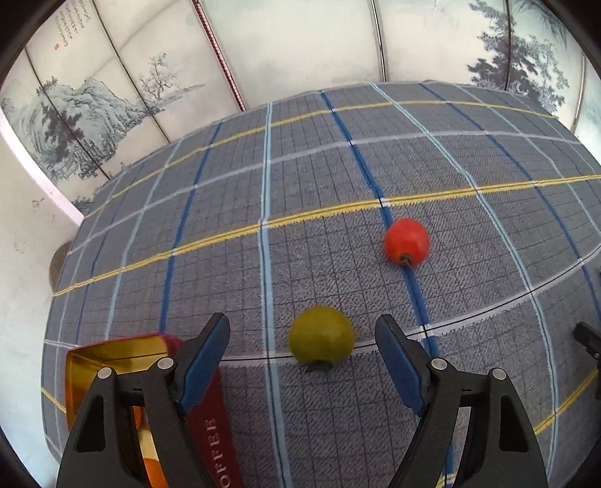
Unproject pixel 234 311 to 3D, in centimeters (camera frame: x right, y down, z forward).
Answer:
(-5.1, 4.3, 16.6)

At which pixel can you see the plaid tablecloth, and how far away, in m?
(338, 169), 0.224 m

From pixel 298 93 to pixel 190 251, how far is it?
68.4 cm

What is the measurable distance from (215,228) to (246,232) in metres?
0.041

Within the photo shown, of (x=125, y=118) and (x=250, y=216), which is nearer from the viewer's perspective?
(x=250, y=216)

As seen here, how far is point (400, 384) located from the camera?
0.073 metres

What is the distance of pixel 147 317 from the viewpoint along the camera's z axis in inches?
7.21

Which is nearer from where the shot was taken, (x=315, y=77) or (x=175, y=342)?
(x=175, y=342)

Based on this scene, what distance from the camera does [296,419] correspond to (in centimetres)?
11.6

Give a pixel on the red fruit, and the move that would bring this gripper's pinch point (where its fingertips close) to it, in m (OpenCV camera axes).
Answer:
(406, 241), offset (0.067, -0.043, 0.007)

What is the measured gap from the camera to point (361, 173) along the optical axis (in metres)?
0.214

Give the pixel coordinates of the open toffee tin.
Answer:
[112, 357]

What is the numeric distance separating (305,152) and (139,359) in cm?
28.2

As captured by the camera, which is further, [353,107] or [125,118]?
[125,118]

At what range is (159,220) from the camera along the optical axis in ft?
0.850

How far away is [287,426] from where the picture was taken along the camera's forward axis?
11.4 cm

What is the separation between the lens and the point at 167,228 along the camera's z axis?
244 millimetres

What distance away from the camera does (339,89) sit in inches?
14.20

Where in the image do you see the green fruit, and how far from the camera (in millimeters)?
[320,335], 114 millimeters

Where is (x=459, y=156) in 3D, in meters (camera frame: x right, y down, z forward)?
(0.179, -0.111, 0.200)

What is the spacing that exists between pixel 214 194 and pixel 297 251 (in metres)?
0.141
